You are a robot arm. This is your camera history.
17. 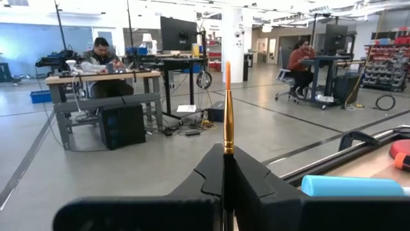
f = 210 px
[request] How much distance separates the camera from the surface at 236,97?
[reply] 4.67 meters.
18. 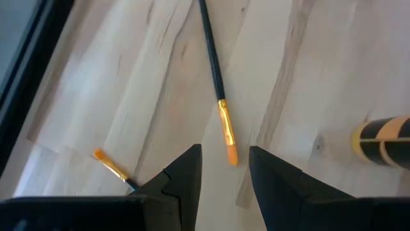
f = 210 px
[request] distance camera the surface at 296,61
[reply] 0.18 meters.
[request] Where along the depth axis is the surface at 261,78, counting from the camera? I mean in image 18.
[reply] Looks like 0.18 meters.
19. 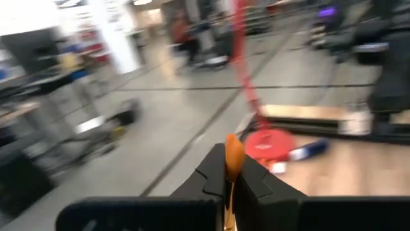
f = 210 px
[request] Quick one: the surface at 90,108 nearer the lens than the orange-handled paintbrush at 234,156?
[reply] nope
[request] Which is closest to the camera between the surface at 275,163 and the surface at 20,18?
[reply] Pretty sure it's the surface at 275,163.
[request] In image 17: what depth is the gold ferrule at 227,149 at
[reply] 0.10 meters.
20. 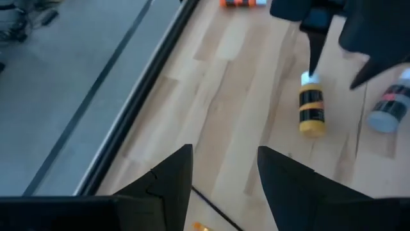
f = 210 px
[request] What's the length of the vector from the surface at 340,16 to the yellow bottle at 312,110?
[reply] It comes to 0.13 meters.
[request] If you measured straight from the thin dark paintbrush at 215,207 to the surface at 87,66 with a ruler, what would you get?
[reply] Just about 1.84 meters.
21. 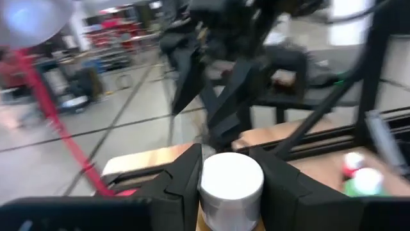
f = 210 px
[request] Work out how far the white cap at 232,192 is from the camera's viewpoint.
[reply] Its depth is about 0.08 meters.
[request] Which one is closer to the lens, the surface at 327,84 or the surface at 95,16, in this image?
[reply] The surface at 327,84, by the look of it.
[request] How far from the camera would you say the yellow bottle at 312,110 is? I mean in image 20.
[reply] Estimated at 0.29 meters.
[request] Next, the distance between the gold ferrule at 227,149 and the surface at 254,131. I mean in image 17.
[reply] About 2.81 meters, straight-line.
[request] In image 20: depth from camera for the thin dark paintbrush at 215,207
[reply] I'd say 0.30 meters.
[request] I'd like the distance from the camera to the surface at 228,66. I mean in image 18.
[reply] 0.19 meters from the camera.
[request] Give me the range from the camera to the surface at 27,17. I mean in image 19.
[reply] Close to 3.74 meters.
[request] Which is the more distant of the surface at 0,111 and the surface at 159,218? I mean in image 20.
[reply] The surface at 0,111.
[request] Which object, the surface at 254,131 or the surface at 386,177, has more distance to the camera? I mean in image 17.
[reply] The surface at 254,131 is further.
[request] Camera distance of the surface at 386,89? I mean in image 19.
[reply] The surface at 386,89 sits about 0.47 meters away.
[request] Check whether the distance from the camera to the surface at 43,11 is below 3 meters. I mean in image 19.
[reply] nope
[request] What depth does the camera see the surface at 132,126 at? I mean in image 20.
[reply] Close to 0.38 meters.
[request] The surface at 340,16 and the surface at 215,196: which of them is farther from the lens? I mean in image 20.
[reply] The surface at 215,196 is further away.
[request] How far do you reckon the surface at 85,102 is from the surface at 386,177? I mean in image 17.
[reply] Straight line: 2.56 meters.
